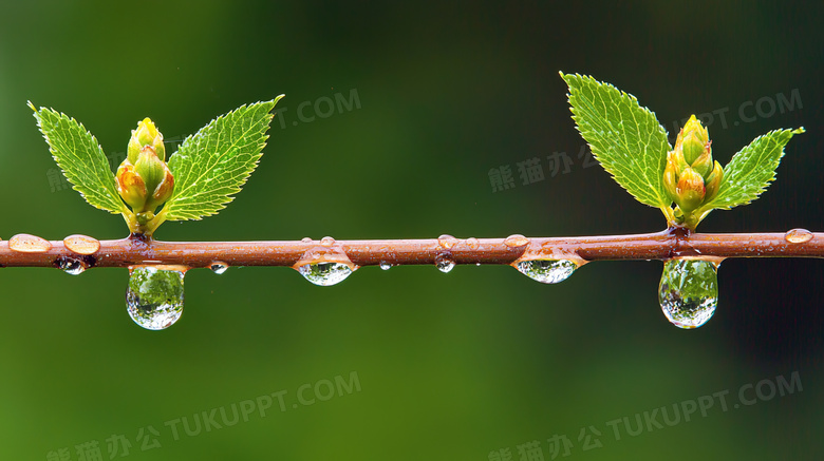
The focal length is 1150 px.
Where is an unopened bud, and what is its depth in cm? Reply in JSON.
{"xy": [692, 170], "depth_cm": 7.8}
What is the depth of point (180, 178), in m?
0.080
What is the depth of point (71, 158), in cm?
7.9
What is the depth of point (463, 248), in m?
0.073
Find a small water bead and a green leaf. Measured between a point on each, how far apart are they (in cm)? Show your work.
Small water bead: at (689, 291), depth ≈ 8.0 cm
Green leaf: at (621, 137), depth ≈ 7.9 cm
Gap across the image ≈ 1.2 cm
Depth gap = 8.0 − 7.9 = 0.1 cm
Distance = √(gap across the image² + depth gap²) = √(1.2² + 0.1²) = 1.2 cm
